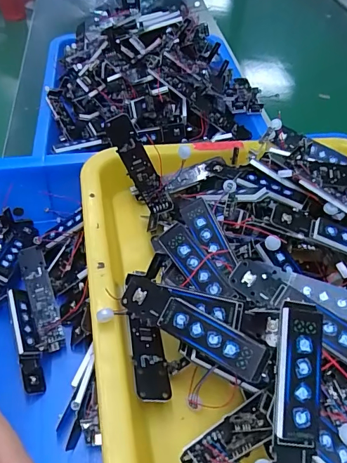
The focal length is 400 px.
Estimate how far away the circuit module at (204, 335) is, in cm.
20.2
